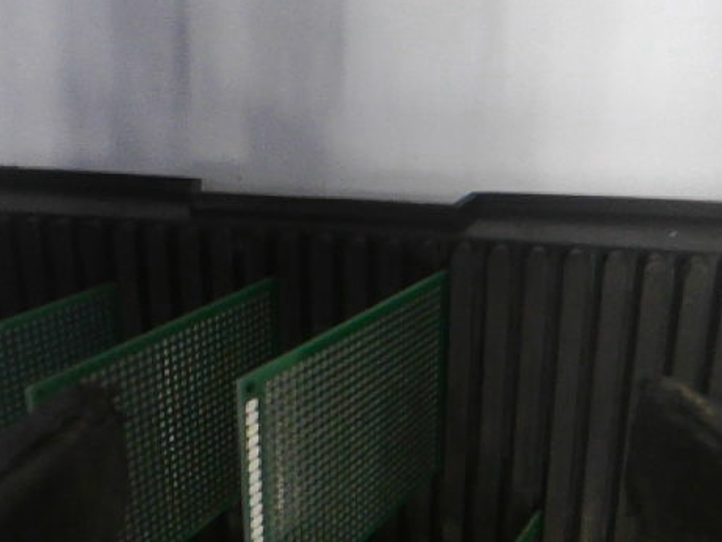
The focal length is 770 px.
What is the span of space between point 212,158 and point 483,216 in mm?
88

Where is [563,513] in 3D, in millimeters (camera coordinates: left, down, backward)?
(-56, 67, -215)

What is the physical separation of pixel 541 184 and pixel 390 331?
74mm

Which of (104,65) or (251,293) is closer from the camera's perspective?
(251,293)

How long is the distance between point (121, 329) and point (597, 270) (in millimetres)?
133

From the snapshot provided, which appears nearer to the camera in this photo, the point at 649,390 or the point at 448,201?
the point at 649,390

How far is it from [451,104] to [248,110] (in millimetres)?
63

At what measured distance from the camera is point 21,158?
0.840 ft

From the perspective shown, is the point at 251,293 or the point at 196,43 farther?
the point at 196,43

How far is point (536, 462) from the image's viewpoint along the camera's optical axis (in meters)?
0.214

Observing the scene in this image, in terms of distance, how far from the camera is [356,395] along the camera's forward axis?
176 millimetres

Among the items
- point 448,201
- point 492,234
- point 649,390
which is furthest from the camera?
point 448,201

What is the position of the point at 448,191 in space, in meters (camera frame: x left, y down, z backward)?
(-0.027, -0.024, -0.231)

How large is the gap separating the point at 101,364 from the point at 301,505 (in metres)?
0.052

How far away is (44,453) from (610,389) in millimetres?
152

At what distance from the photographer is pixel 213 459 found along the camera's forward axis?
0.203 m

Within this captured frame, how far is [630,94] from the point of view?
21.6cm

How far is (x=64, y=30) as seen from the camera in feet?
0.801

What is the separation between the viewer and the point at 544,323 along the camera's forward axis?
0.653 ft

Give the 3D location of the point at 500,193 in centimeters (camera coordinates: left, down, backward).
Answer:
(-4.1, -2.3, -22.8)

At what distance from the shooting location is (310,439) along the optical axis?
16.4 cm

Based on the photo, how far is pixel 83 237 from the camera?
0.719 feet

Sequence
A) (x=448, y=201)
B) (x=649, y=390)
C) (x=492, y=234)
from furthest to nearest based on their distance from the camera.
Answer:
(x=448, y=201), (x=492, y=234), (x=649, y=390)
